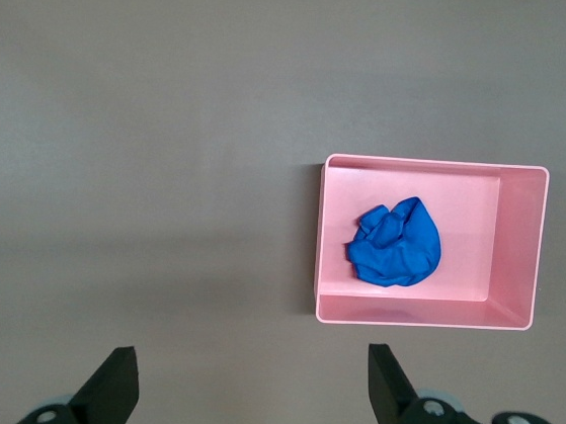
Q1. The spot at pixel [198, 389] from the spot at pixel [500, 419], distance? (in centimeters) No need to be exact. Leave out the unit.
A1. 66

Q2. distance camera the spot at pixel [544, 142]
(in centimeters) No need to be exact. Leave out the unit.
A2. 65

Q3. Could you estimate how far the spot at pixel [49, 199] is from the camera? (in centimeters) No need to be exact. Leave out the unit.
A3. 63

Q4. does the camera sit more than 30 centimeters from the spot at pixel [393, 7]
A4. yes

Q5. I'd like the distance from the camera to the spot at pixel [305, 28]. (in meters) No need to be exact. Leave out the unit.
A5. 0.62

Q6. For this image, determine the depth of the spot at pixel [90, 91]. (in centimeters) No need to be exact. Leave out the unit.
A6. 62

